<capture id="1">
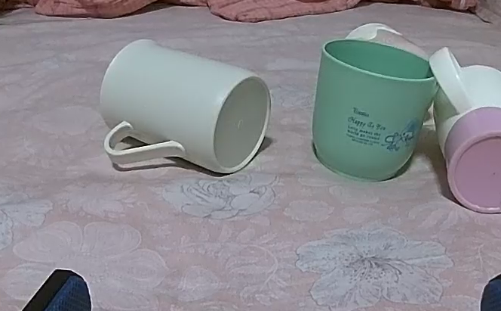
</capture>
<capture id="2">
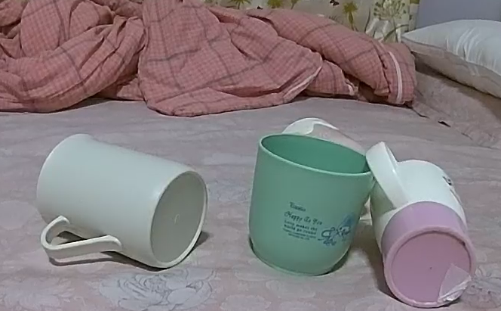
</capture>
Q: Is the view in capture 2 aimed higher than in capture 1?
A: yes
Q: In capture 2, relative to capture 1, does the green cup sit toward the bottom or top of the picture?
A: bottom
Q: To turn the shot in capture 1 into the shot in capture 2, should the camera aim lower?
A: no
